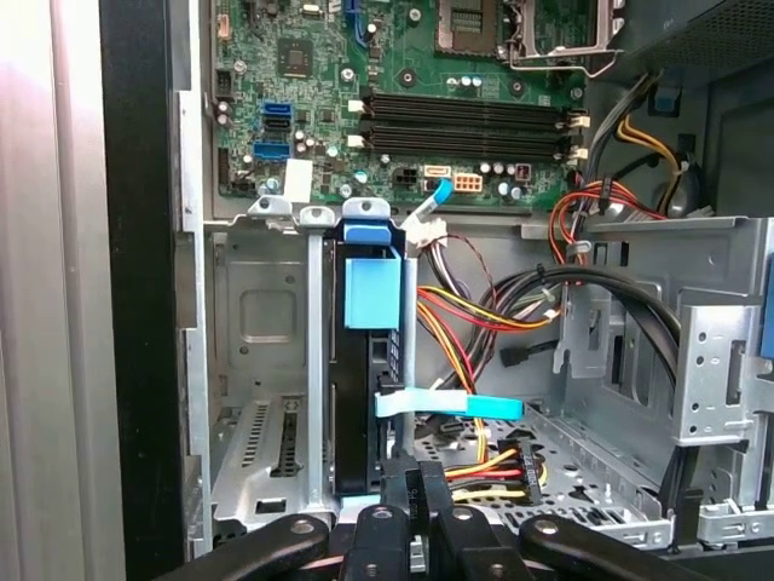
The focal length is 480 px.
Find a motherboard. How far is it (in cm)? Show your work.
Location: (347, 97)
Endpoints: (214, 105), (582, 105)
Size in the image = 582 − 214 = 368 px
Real size ≈ 24.5 cm
Depth = focal length × real size ÷ size in the image = 480 × 24.5 ÷ 368 = 32.0 cm
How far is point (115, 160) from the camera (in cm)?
14.5
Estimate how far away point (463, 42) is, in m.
0.314
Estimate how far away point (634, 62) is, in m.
0.308
